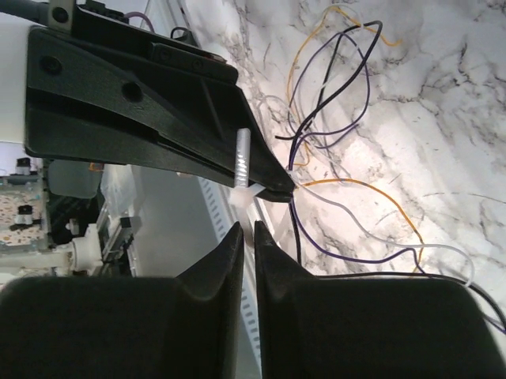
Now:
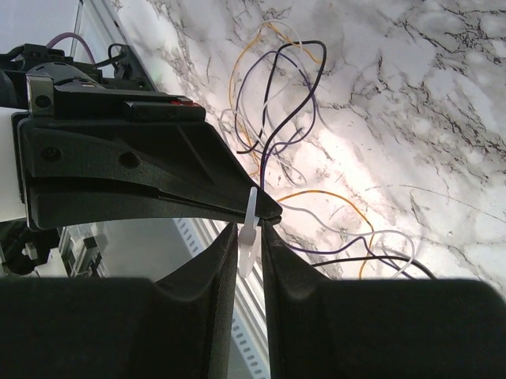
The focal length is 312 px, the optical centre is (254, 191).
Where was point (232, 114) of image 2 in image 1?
[284, 104]
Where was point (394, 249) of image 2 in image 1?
[451, 268]
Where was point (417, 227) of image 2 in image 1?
[483, 245]
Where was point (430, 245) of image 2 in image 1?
[499, 269]
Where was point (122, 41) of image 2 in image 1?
[185, 26]
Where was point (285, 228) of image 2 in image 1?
[325, 229]
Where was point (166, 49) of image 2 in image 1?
[226, 35]
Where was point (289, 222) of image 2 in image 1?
[330, 223]
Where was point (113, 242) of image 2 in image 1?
[146, 225]
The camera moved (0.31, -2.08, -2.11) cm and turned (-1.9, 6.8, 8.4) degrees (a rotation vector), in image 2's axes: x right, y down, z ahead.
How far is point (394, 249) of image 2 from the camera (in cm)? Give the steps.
Match in image 1: (451, 268)
Lens distortion: small
Corrected for the turn = (451, 268) rotated by (1.9, -6.8, -8.4) degrees = (409, 228)
Shift in y = 228 - 249 = -21 px
Pixels from centre = 228 - 191 = 37 px
Depth = (focal length * move down - pixels from centre * move ahead) / shift = (312 * (-2.08) - 37 * (-2.11)) / (-21) = (-648.96 - (-78.07)) / (-21) = -570.89 / (-21) = 27.2 cm
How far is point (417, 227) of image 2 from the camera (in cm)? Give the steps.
Match in image 1: (483, 245)
Lens distortion: small
Corrected for the turn = (483, 245) rotated by (1.9, -6.8, -8.4) degrees = (434, 202)
Shift in y = 202 - 227 = -25 px
Pixels from centre = 202 - 191 = 11 px
Depth = (focal length * move down - pixels from centre * move ahead) / shift = (312 * (-2.08) - 11 * (-2.11)) / (-25) = (-648.96 - (-23.21)) / (-25) = -625.75 / (-25) = 25.0 cm
